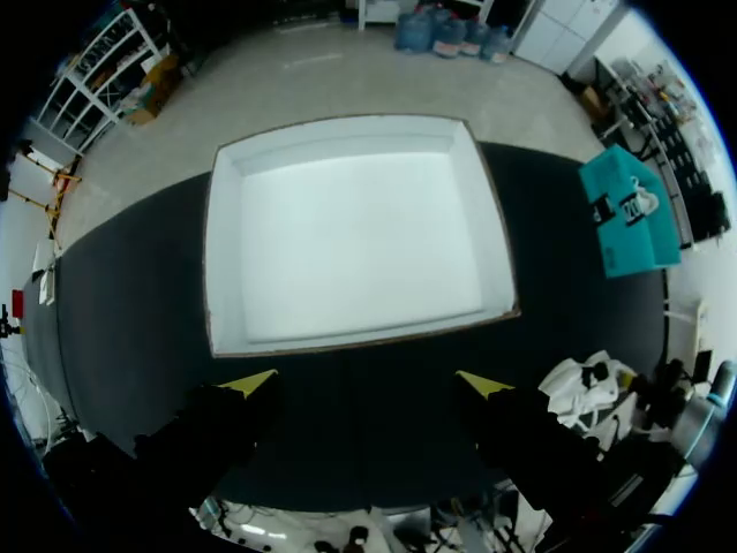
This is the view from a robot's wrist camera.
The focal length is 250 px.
1. How far is point (494, 260) from me, looking through this camera? I need it in cm. Return JSON.
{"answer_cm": 30.3}
2. Say the depth of point (438, 478). I need it in cm. Return JSON.
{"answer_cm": 31.6}
3. am i right that point (216, 273) is further from camera than point (385, 282)
Return JSON.
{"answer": false}
